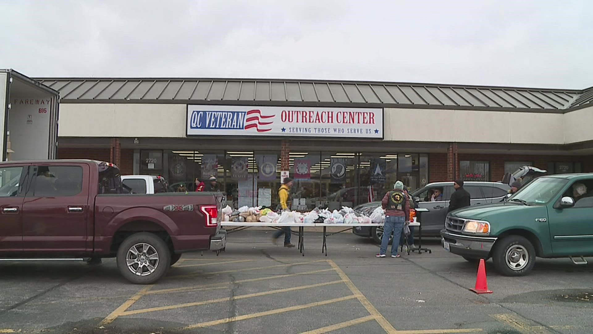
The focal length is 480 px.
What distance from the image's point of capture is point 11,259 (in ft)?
24.3

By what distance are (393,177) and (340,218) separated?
9607mm

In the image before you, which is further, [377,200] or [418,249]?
[377,200]

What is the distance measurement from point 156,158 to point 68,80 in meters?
6.02

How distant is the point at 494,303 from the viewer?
6.57 metres

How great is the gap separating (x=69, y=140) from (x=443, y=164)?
14.8 m

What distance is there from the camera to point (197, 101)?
55.5ft

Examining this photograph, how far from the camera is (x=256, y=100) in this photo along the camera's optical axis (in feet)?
59.0

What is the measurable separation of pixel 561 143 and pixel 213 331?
17.1 metres

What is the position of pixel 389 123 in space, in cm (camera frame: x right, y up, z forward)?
(341, 159, 1745)

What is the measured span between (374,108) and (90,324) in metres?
13.6

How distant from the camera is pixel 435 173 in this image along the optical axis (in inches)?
795

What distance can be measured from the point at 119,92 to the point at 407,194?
13229 millimetres

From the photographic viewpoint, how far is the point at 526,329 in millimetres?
5336

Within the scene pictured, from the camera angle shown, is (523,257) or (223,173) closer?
(523,257)

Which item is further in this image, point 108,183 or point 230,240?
point 230,240

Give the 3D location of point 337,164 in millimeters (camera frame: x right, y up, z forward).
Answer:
(1683, 122, 19703)

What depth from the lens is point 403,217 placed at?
10.5 m

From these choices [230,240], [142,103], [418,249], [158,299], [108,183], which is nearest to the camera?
[158,299]

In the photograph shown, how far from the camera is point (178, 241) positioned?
24.3ft

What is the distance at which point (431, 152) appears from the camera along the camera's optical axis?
20141 millimetres

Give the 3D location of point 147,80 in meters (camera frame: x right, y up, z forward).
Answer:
(-6.66, 3.87, 21.30)

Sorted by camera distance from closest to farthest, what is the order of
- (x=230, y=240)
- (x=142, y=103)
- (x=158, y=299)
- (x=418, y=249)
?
(x=158, y=299)
(x=418, y=249)
(x=230, y=240)
(x=142, y=103)
